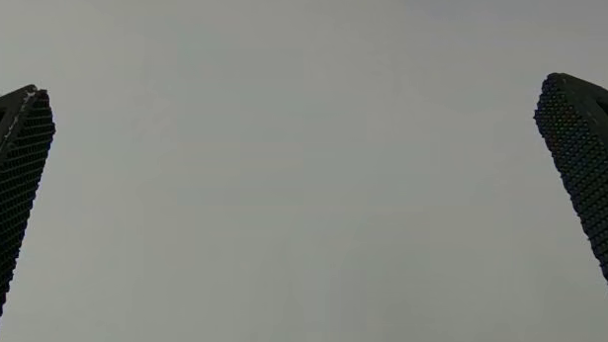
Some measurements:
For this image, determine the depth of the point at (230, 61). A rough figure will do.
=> 15 inches
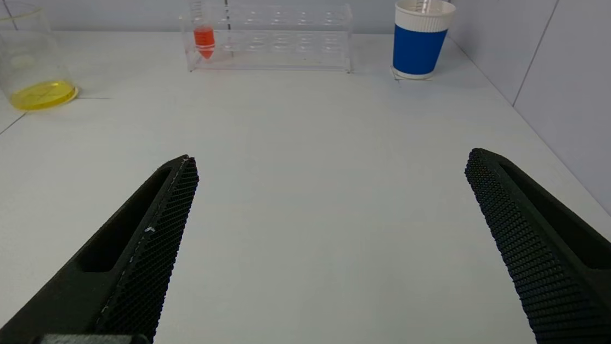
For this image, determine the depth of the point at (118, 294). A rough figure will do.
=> 3 inches
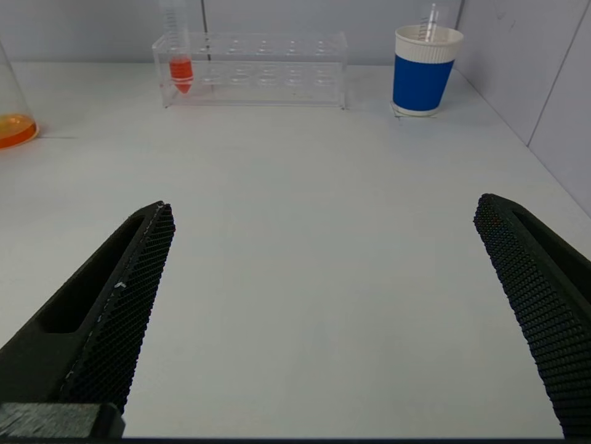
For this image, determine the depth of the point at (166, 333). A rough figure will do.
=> 10 inches
